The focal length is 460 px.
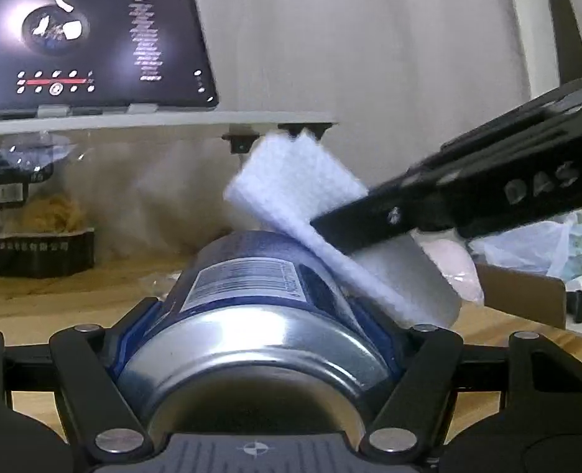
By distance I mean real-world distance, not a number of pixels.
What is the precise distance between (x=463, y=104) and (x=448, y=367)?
38.17 inches

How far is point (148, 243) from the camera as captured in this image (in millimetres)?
786

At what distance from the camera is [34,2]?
37.5 cm

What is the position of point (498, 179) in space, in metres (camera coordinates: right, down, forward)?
(0.057, -0.015, 0.118)

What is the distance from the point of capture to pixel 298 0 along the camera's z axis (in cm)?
77.1

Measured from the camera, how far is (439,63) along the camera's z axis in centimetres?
90.3

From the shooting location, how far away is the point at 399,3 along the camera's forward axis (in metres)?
0.851

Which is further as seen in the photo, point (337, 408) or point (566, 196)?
point (566, 196)

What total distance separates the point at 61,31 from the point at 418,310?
1.353 ft

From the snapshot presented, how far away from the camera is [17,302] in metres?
0.508

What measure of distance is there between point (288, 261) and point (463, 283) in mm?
534

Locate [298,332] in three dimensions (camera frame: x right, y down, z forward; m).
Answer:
(0.001, 0.018, 0.086)

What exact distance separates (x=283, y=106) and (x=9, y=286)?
0.537 metres

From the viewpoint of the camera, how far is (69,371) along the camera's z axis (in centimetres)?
8.1

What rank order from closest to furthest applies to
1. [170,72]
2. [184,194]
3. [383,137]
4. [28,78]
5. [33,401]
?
[33,401] → [28,78] → [170,72] → [184,194] → [383,137]

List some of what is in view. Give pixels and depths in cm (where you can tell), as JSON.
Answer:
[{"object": "towel", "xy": [318, 203], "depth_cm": 18.0}, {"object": "blue drink can", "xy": [256, 290]}]

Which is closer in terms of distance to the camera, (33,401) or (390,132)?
(33,401)

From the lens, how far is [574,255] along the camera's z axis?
752 mm
